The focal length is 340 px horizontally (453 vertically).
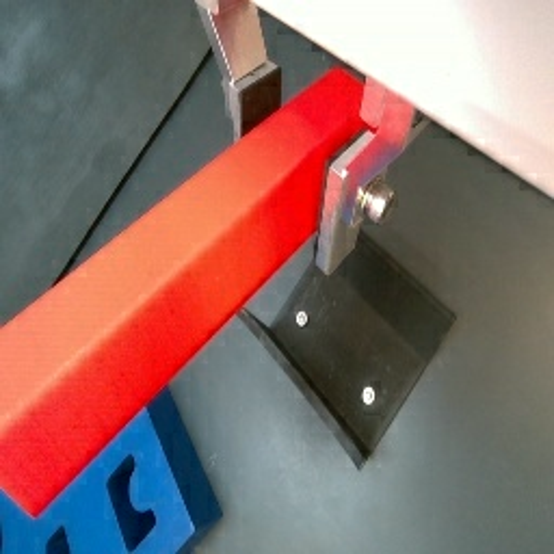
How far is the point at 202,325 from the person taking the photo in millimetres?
115

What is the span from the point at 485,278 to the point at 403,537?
6.63 inches

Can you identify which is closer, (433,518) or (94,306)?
(94,306)

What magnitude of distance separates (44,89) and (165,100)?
133 millimetres

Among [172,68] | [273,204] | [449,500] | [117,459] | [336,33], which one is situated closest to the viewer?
[336,33]

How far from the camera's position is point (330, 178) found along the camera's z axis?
120 mm

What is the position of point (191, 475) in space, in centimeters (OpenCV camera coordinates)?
(-6.9, 12.9, 29.7)

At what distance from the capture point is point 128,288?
0.325ft

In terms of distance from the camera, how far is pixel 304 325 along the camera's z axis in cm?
30.8

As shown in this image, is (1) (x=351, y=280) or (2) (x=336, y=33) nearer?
(2) (x=336, y=33)

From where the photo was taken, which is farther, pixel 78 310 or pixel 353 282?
pixel 353 282

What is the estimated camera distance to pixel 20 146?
0.39m

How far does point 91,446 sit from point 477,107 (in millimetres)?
117

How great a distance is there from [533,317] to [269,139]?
0.819ft

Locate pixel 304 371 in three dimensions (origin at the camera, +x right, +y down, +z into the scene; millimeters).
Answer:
(29, 59, 293)

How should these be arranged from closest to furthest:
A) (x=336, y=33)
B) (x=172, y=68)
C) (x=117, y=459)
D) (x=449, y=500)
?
1. (x=336, y=33)
2. (x=449, y=500)
3. (x=117, y=459)
4. (x=172, y=68)

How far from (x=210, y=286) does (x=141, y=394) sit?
34mm

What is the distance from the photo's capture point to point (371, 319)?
0.29m

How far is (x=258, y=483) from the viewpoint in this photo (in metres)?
0.30

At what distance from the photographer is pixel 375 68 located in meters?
0.08

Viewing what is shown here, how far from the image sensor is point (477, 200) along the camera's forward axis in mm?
293

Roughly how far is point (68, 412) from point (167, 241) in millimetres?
46

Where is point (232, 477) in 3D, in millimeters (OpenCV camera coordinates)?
(-34, 135, 308)
